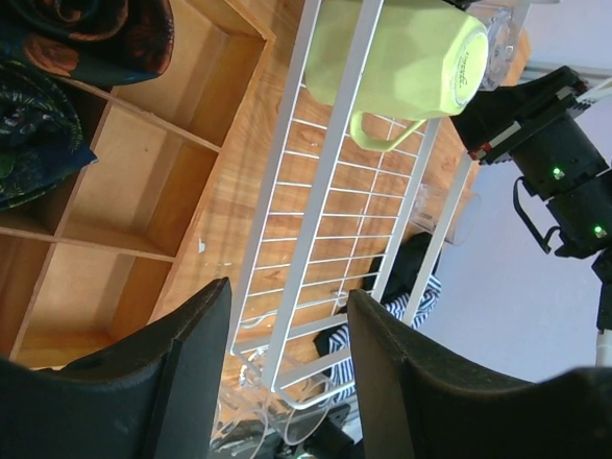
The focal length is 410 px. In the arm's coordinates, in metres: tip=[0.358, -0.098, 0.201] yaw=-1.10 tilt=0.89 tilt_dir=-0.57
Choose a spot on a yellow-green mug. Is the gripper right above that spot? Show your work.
Yellow-green mug: pixel (398, 55)
Going straight down, the gripper lands at: (84, 176)
Offset right in the image ≈ 0.159 m
Offset up in the image ≈ 0.074 m
Image right, in the arm's axes = (cos(yaw), sin(yaw)) = (cos(-1.10), sin(-1.10)) = (0.454, -0.891)
Image up, in the arm's axes = (-sin(yaw), cos(yaw)) = (0.891, 0.454)
Move = offset right * image right + offset up * image up = 0.159 * (0.454, -0.891) + 0.074 * (0.891, 0.454) = (0.138, -0.108) m
Target = tip + move = (0.358, -0.098) + (0.138, -0.108) = (0.496, -0.206) m
Distance to move = sqrt(0.138^2 + (-0.108)^2) = 0.175 m
Lined up (within 0.02 m)? 0.175 >= 0.02, so no
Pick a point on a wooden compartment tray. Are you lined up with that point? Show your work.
Wooden compartment tray: pixel (149, 175)
Going straight down, the gripper lands at: (84, 176)
Offset right in the image ≈ 0.045 m
Offset up in the image ≈ -0.009 m
Image right, in the arm's axes = (cos(yaw), sin(yaw)) = (cos(-1.10), sin(-1.10)) = (0.454, -0.891)
Image up, in the arm's axes = (-sin(yaw), cos(yaw)) = (0.891, 0.454)
Move = offset right * image right + offset up * image up = 0.045 * (0.454, -0.891) + (-0.009) * (0.891, 0.454) = (0.012, -0.044) m
Target = tip + move = (0.358, -0.098) + (0.012, -0.044) = (0.370, -0.142) m
Distance to move = sqrt(0.012^2 + (-0.044)^2) = 0.046 m
Lined up (within 0.02 m)? 0.046 >= 0.02, so no
